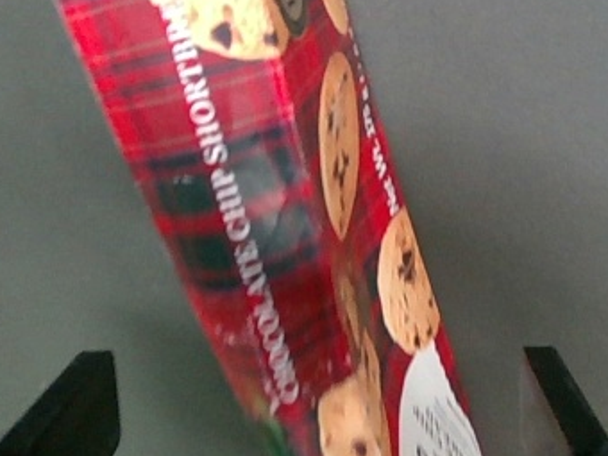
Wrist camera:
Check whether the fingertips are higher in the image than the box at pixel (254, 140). no
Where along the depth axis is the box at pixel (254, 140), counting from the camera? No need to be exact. 5 inches
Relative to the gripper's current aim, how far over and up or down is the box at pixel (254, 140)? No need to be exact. left by 0 inches, then up by 2 inches
